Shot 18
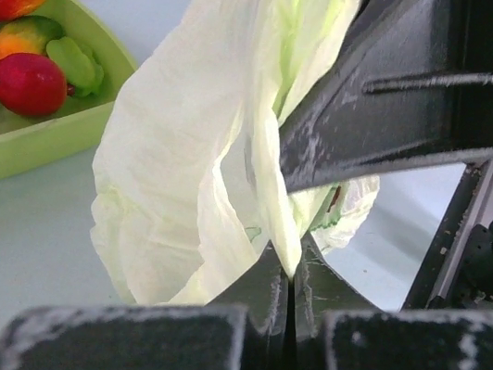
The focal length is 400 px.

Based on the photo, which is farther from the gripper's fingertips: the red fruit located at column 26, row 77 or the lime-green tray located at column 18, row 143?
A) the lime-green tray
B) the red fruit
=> B
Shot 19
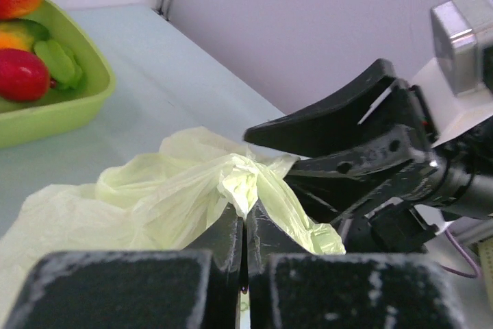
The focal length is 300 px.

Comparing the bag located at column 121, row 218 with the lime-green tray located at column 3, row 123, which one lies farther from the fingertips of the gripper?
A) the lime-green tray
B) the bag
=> A
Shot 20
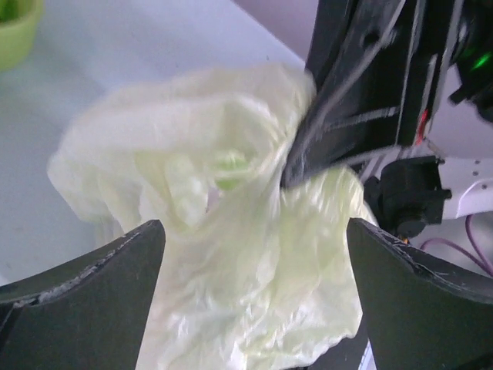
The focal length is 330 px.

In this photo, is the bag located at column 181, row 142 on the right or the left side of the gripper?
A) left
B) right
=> A
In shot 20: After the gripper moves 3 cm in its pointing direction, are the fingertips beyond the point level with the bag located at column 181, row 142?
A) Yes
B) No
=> B
